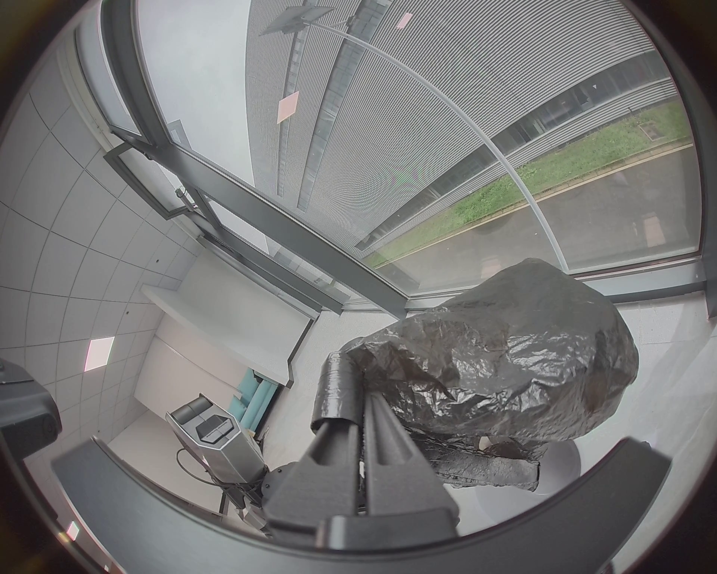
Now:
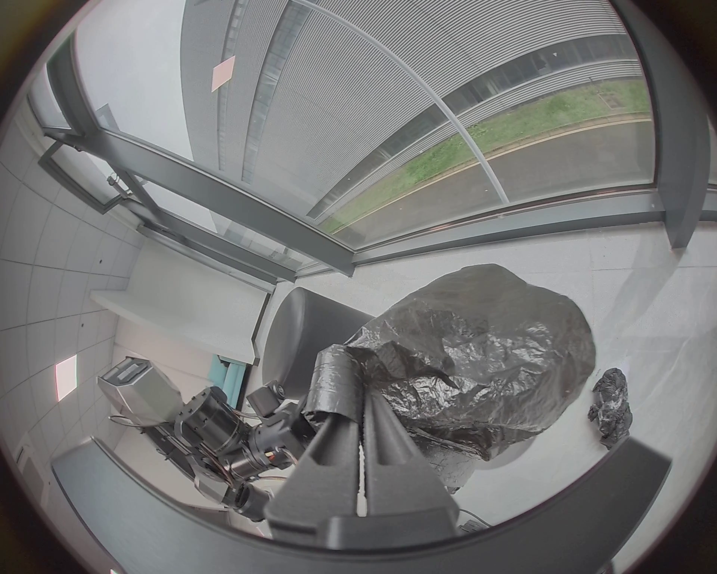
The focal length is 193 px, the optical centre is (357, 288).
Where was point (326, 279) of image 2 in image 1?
[374, 318]
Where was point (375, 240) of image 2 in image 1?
[430, 289]
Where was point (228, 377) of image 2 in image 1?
[258, 392]
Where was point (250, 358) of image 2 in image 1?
[283, 379]
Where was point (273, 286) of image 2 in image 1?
[318, 313]
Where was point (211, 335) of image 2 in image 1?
[250, 350]
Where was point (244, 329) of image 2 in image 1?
[282, 350]
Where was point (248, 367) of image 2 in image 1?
[279, 387]
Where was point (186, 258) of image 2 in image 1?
[238, 274]
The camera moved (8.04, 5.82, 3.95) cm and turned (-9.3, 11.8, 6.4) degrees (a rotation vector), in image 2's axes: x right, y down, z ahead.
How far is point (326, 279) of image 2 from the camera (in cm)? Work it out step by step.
Same point in image 1: (374, 318)
Lens distortion: small
Without the rotation = (374, 318) rotated by (9.3, -11.8, -6.4) degrees = (336, 287)
Disparity in x = 336 - 326 = 10 px
Pixels from centre = 336 - 357 = -21 px
Depth = (focal length · move right - pixels from centre · move ahead) / disparity = (193 · 8.04 - (-21) · 3.95) / 10 = (1551.72 - (-82.95)) / 10 = 1634.67 / 10 = 163.5 cm
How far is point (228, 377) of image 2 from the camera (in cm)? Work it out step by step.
Same point in image 1: (258, 392)
Lens distortion: too large to triangulate
Depth by eye ≈ 295.0 cm
